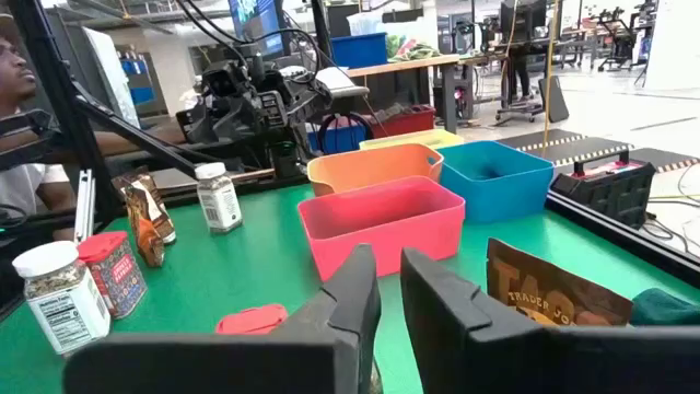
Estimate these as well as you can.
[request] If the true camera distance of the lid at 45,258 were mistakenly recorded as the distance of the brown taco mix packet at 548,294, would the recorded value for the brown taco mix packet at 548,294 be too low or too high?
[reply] too high
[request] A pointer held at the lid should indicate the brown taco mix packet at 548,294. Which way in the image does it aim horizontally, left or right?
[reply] right
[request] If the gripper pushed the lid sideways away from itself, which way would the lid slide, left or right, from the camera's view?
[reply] left
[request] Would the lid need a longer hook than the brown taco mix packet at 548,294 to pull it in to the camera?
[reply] yes
